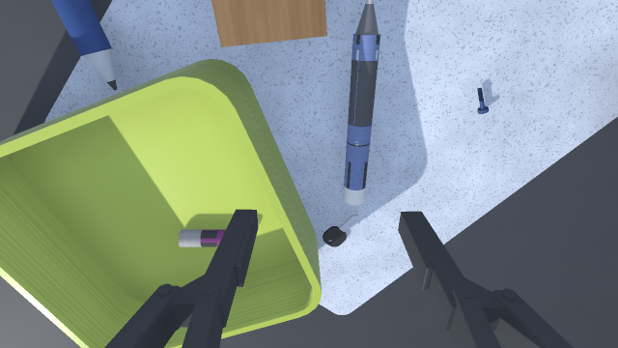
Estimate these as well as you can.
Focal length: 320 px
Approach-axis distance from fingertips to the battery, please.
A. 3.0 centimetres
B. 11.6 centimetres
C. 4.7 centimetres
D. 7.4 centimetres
D

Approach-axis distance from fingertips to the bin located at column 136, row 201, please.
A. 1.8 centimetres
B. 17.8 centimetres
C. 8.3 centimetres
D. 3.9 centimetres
C

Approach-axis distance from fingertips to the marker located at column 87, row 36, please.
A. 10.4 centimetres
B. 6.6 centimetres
B

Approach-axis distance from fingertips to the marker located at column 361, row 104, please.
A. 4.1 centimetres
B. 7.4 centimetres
B

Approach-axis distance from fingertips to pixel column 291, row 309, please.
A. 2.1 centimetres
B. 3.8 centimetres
B

